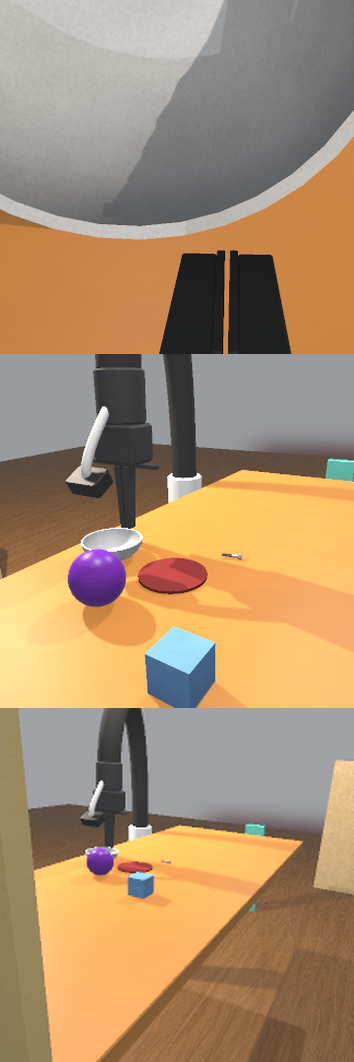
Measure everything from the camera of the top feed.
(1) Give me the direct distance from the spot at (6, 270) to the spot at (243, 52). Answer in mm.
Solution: Estimated: 85 mm.
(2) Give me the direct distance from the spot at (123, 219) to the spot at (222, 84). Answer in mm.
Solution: Estimated: 34 mm.
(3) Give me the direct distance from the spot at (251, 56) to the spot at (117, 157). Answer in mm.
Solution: Estimated: 34 mm.
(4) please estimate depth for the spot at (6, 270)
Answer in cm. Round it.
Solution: The spot at (6, 270) sits about 14 cm away.
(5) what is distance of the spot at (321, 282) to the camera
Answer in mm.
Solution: The camera is 131 mm from the spot at (321, 282).
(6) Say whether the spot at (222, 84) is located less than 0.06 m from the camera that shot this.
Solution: no
